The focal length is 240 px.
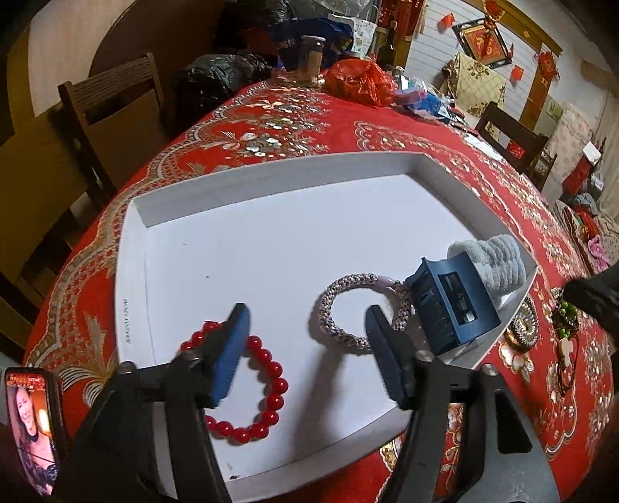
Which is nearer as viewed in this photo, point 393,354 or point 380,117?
point 393,354

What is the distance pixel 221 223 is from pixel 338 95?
589 millimetres

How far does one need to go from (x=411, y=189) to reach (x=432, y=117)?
1.683 feet

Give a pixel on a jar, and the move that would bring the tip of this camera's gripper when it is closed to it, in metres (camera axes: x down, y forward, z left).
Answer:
(310, 57), offset (-0.642, 0.428, -0.014)

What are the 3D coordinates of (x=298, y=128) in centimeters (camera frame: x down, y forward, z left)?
(-20.1, 34.9, 1.2)

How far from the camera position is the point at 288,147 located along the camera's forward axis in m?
0.30

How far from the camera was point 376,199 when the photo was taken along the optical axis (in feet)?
0.78

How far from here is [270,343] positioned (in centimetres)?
13.2

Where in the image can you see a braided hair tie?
(341,332)

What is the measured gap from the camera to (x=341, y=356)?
13.1cm

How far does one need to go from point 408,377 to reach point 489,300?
0.11 m

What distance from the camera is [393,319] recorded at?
0.491ft

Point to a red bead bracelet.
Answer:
(270, 370)

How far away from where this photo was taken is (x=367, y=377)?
0.12 meters

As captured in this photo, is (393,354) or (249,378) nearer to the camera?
(393,354)

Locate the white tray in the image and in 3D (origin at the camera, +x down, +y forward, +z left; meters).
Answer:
[270,166], at (-0.077, 0.201, 0.032)

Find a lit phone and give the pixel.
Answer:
[33,429]

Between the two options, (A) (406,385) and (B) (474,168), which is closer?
(A) (406,385)

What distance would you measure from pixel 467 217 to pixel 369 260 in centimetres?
16.5

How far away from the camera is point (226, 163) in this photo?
0.26 meters

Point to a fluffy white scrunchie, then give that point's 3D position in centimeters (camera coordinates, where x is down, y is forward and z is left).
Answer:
[490, 259], at (0.6, 15.4, -15.3)

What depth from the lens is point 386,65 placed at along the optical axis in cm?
66.9

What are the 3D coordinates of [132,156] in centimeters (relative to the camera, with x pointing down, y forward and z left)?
(-28.0, 51.4, 50.3)
